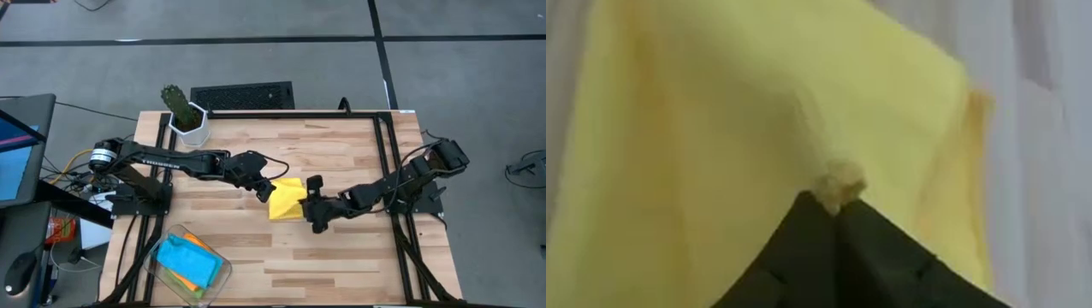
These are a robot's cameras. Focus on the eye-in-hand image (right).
viewer distance to the point at (947,132)	209mm
the yellow towel located at (750,182) depth value	141mm
the point at (550,211) → the yellow towel located at (750,182) length	61mm
the point at (1012,94) depth from viewpoint	294mm
